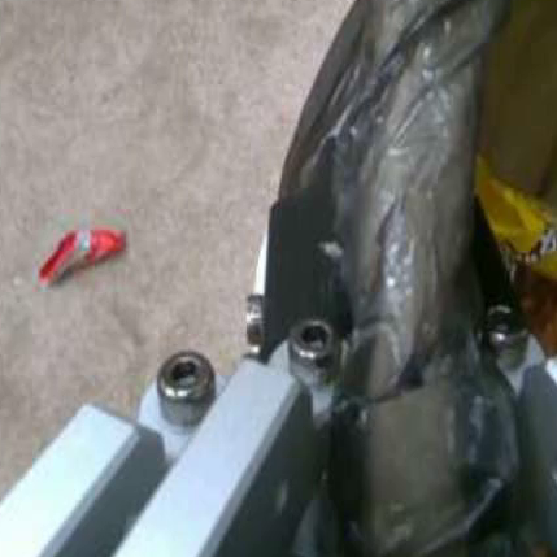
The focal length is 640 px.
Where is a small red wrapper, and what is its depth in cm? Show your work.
Pixel: (82, 252)
Edges: (41, 266), (120, 231)
Size in pixels = √((120 − 41)² + (266 − 231)²) = 86 px
True size ≈ 7.3 cm
Distance from the camera = focal length × true size ÷ size in pixels = 640 × 7.3 ÷ 86 = 54.3 cm
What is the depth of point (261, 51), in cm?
72.1
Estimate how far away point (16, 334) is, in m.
0.547
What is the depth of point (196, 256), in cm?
58.1
